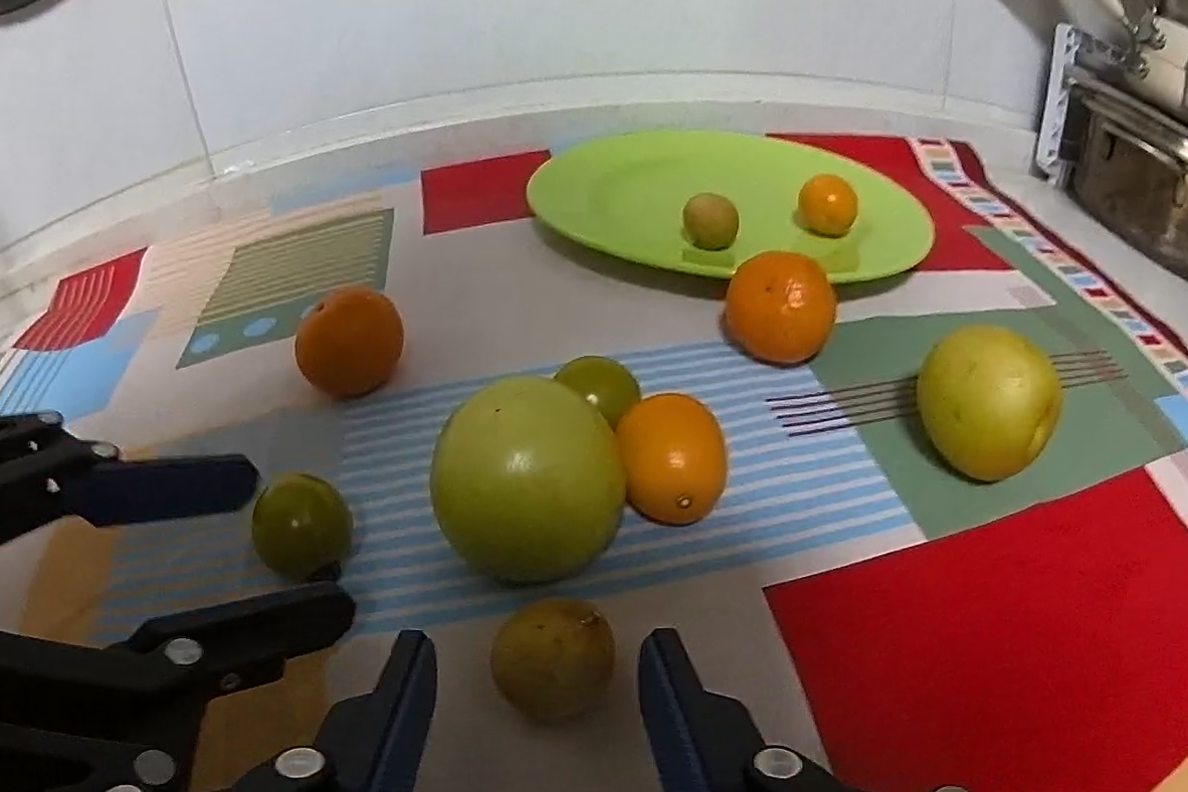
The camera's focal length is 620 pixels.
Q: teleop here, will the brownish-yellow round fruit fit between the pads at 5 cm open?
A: Yep
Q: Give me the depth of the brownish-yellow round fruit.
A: 11.8 cm
